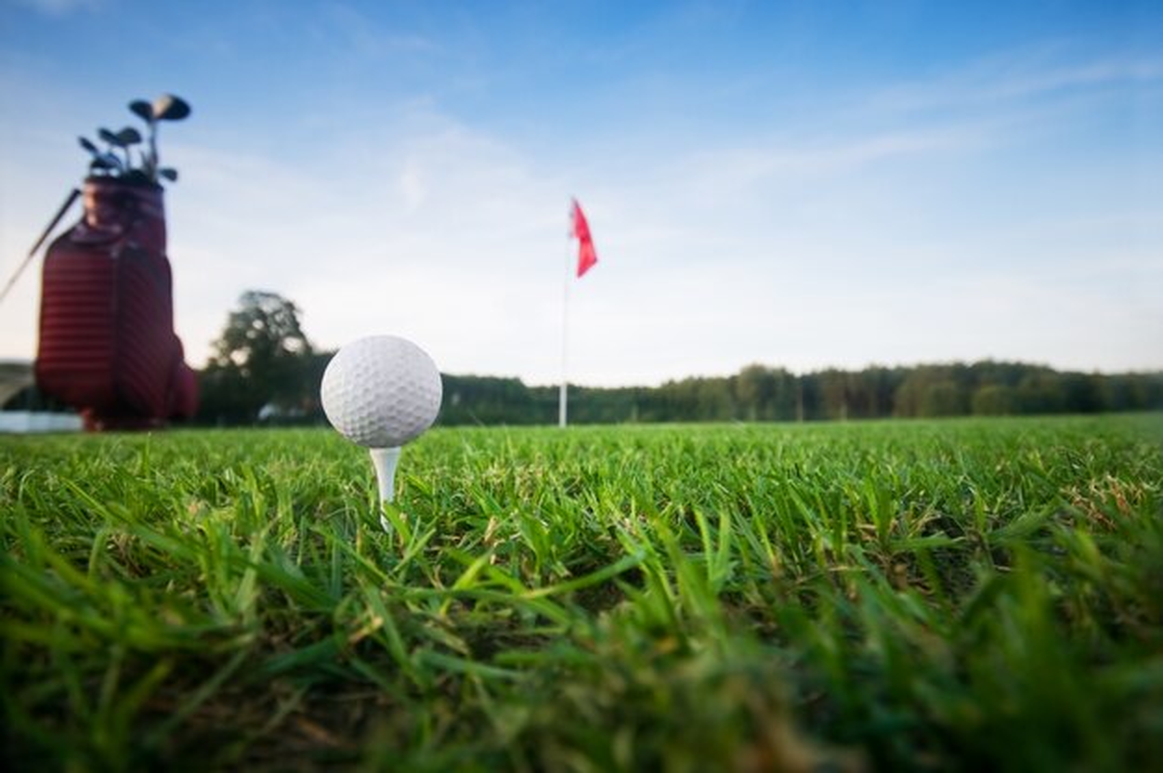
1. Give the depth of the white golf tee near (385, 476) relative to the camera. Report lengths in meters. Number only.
0.238
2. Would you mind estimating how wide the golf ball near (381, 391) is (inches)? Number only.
1.7
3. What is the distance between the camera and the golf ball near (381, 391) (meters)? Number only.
0.239
